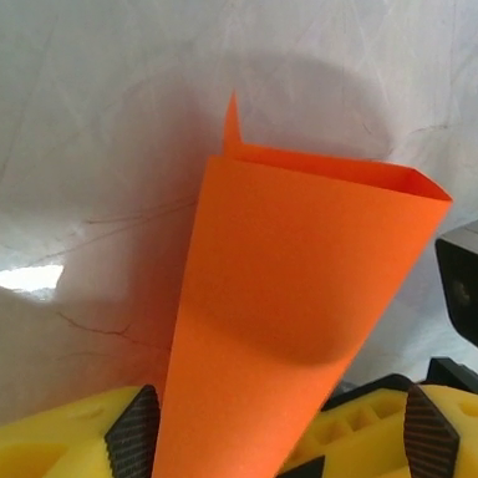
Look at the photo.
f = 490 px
The side offset from the fingertips to the orange paper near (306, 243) works out to 0.4 centimetres right.
Relative to where the jaws point in the wrist view, the orange paper is 3.5 centimetres up.
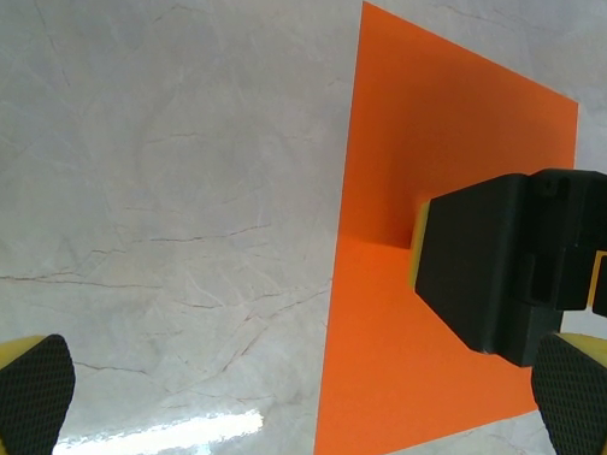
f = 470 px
The side offset from the fingertips to the orange sheet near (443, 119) works out to 7.2 centimetres right.
